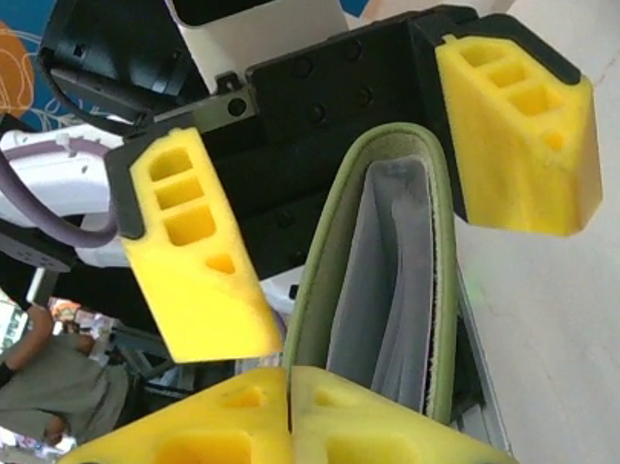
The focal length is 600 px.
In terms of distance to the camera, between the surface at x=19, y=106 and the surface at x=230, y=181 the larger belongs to the surface at x=19, y=106.
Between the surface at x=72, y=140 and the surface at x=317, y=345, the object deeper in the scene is the surface at x=72, y=140.
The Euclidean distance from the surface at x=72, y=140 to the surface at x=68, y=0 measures 18.2 cm.
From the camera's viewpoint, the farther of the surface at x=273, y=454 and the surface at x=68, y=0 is the surface at x=68, y=0.
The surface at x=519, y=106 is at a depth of 14.6 cm.
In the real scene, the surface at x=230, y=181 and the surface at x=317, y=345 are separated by 8.9 cm, point to point.
